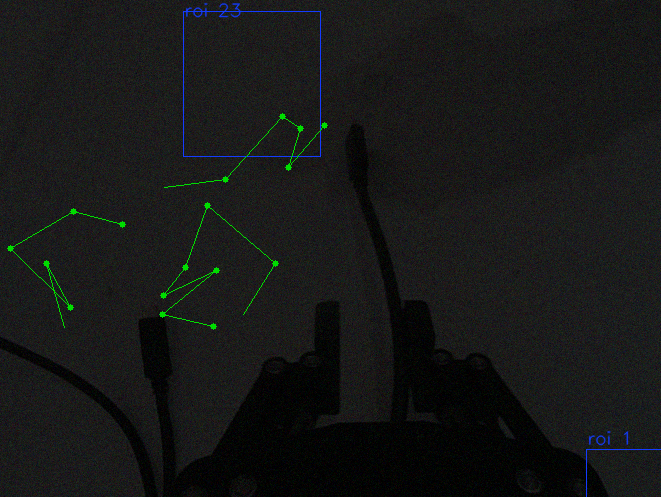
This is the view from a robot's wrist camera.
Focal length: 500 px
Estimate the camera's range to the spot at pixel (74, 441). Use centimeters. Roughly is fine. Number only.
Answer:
23
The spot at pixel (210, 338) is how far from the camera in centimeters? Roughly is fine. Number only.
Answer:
22
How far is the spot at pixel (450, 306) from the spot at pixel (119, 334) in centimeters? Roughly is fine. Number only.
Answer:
16
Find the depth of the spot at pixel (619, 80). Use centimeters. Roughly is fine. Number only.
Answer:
21
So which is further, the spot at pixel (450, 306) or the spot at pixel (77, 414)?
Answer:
spot at pixel (77, 414)
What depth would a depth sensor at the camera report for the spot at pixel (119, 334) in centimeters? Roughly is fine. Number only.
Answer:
24
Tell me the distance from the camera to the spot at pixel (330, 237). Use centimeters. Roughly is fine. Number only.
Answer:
22
